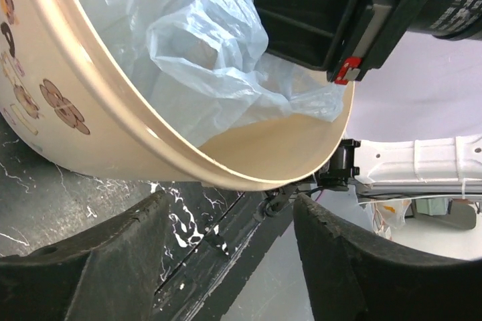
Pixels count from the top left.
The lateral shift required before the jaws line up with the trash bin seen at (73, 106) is 73 mm left.
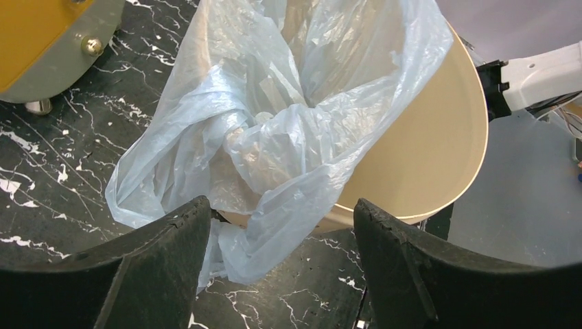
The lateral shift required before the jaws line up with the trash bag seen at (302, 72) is 14 mm right.
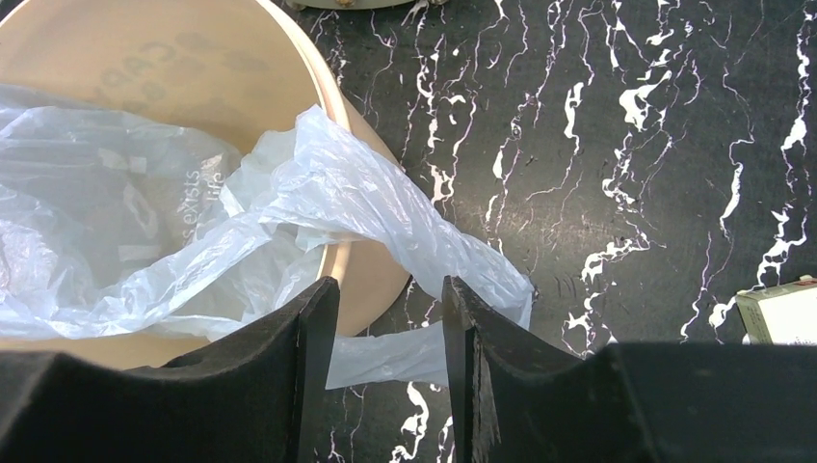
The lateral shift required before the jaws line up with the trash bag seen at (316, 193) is 28 mm left.
